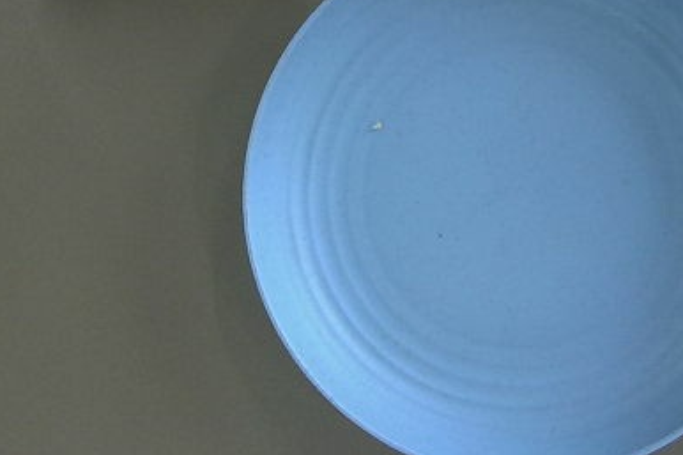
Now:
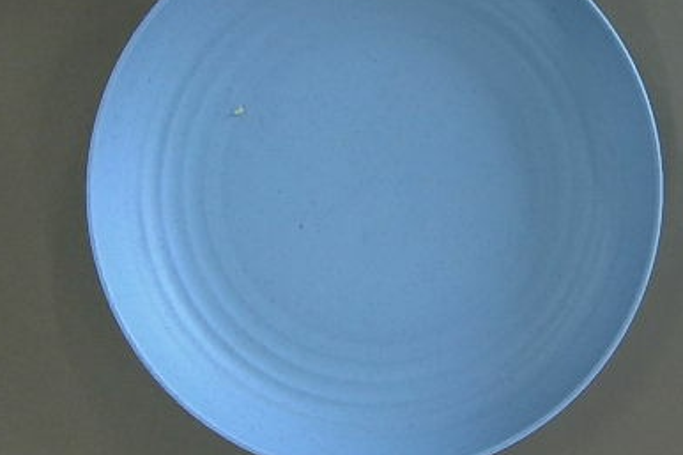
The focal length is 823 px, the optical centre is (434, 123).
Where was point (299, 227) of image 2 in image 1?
[439, 236]
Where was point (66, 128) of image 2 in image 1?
[221, 146]
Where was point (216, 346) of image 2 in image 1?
[365, 349]
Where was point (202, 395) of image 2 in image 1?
[354, 396]
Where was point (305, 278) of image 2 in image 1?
[445, 285]
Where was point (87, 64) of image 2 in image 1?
[238, 86]
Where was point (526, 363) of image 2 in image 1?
[667, 369]
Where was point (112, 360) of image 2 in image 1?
[270, 362]
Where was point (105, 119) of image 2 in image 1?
[257, 139]
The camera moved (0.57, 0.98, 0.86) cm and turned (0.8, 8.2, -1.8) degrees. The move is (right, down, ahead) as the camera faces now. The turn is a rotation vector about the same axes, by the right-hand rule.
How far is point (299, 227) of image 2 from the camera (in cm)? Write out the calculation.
Same point in image 1: (439, 236)
Lens distortion: small
Without the rotation = (439, 236) rotated by (-0.8, -8.2, 1.8) degrees = (317, 247)
Shift in y = 247 - 227 = 20 px
Pixels from centre = 247 - 123 = 124 px
Depth = (focal length · move down - pixels from centre · move ahead) / shift = (823 · 0.98 - 124 · 0.86) / 20 = (806.54 - 106.64) / 20 = 699.9 / 20 = 35.0 cm
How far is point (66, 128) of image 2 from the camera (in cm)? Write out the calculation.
Same point in image 1: (221, 146)
Lens distortion: small
Without the rotation = (221, 146) rotated by (-0.8, -8.2, 1.8) degrees = (89, 150)
Shift in x = 89 - 66 = 23 px
Pixels from centre = 89 - 434 = -345 px
Depth = (focal length · move right - pixels from centre · move ahead) / shift = (823 · 0.57 - (-345) · 0.86) / 23 = (469.11 - (-296.7)) / 23 = 765.81 / 23 = 33.3 cm
